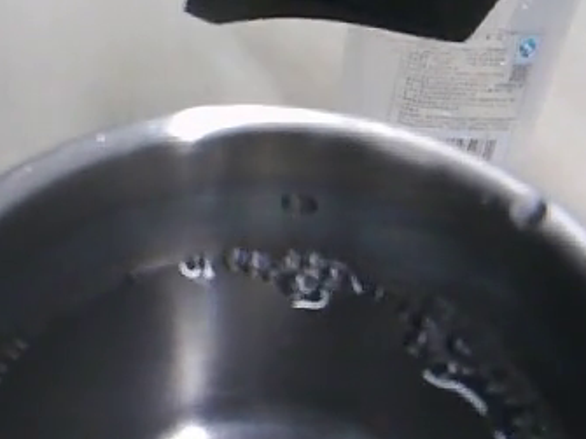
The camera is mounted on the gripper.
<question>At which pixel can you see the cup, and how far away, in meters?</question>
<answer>x=256, y=378, 0.10 m</answer>
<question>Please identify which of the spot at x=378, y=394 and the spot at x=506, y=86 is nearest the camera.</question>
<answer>spot at x=378, y=394</answer>
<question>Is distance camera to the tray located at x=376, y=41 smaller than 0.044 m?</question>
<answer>no tray visible</answer>
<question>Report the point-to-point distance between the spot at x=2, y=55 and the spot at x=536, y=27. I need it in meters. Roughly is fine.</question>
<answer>0.22</answer>
